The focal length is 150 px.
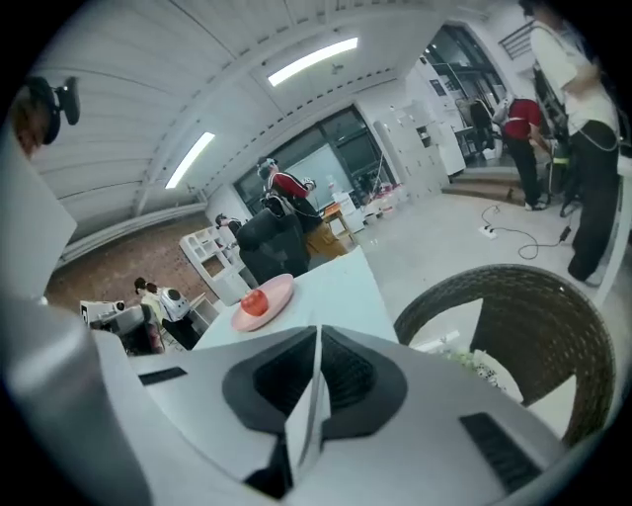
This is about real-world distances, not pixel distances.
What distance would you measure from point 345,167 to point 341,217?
5.174 ft

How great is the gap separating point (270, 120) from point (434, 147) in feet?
10.741

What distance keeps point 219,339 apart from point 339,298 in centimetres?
44.3

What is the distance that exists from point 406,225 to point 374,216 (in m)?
0.981

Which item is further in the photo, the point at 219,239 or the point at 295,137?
the point at 219,239

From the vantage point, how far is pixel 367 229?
110.50 inches

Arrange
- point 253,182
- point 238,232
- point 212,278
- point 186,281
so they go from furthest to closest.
point 253,182 → point 212,278 → point 186,281 → point 238,232

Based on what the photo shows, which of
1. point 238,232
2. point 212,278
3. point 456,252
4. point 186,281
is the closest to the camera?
point 238,232

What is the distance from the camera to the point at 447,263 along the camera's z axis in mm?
1090

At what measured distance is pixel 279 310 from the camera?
0.384 m

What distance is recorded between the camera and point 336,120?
108.87 inches

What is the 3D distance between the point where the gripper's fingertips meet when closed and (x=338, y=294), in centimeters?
22.5

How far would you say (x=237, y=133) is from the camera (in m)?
2.157

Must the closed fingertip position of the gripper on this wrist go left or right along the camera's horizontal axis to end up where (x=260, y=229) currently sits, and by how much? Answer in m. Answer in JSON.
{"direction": "left", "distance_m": 0.387}

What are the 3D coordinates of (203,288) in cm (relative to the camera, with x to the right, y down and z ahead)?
(-256.4, 74.7, 275.9)

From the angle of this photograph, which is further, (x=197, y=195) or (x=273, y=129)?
(x=197, y=195)

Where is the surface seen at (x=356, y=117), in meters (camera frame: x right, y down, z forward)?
(0.843, -3.161, 2.673)

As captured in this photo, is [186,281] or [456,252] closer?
[456,252]

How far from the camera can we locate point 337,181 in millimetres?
3306

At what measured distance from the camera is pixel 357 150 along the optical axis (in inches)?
117.98

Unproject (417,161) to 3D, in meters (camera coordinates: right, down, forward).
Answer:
(1.846, -1.768, 2.285)

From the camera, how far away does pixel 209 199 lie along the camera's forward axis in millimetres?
3366

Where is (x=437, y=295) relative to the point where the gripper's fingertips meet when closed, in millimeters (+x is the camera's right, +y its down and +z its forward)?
(313, 56, 216)

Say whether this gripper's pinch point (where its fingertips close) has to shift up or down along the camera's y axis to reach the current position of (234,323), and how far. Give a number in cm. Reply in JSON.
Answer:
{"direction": "down", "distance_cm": 16.3}

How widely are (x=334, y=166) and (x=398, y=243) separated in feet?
8.023

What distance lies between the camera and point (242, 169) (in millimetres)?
3119

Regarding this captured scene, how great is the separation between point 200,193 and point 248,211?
1.414m
